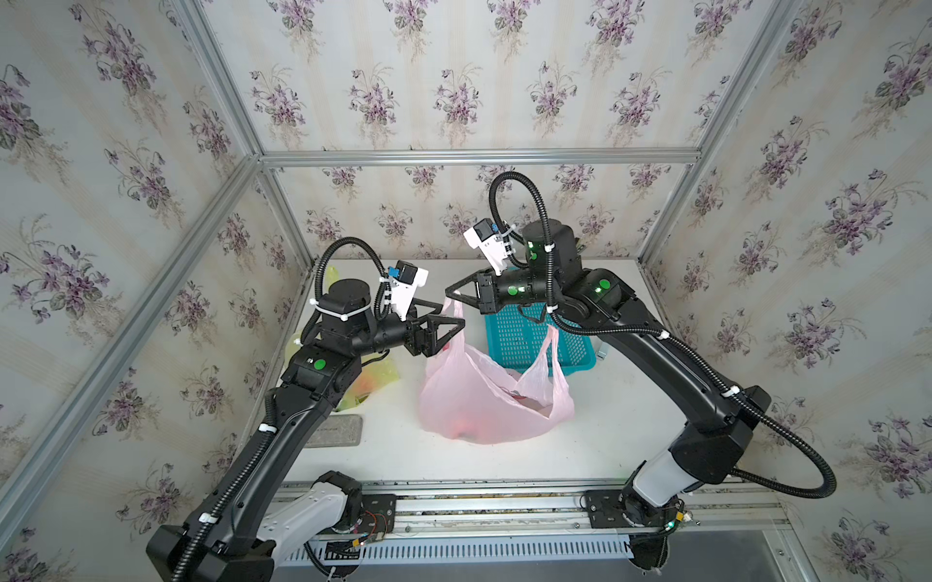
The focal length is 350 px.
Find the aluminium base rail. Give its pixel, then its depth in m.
(428, 510), 0.755 m
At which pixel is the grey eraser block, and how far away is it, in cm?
(343, 430), 82.0 cm
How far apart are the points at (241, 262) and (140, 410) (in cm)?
40.5
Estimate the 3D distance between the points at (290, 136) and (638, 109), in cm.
89.8
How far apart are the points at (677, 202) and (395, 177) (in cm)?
84.6
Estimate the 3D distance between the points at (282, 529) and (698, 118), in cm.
122.3
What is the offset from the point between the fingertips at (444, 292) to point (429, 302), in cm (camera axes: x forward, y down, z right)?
3.7, 1.8, -3.0
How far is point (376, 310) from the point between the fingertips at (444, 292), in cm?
12.7
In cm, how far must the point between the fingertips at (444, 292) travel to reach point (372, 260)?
13.5
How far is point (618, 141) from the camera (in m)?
0.966
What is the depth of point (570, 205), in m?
1.115
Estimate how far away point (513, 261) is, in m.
0.574
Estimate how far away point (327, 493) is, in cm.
60.4
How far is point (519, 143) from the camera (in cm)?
97.4
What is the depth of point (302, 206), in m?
1.091
